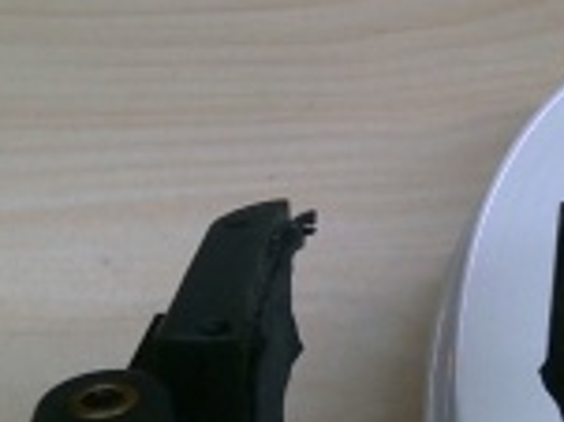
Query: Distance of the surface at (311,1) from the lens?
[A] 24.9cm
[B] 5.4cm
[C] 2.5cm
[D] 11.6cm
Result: [A]
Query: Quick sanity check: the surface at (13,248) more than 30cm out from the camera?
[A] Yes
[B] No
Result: [B]
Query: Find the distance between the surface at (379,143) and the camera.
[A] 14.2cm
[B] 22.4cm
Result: [B]
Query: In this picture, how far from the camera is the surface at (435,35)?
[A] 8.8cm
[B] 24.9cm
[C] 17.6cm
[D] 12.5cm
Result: [B]
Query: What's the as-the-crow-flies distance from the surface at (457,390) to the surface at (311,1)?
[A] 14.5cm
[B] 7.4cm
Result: [A]
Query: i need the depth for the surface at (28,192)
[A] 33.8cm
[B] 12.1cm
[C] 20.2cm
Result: [C]
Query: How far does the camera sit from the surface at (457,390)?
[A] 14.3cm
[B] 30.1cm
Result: [A]
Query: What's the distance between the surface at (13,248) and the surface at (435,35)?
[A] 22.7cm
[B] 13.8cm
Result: [B]
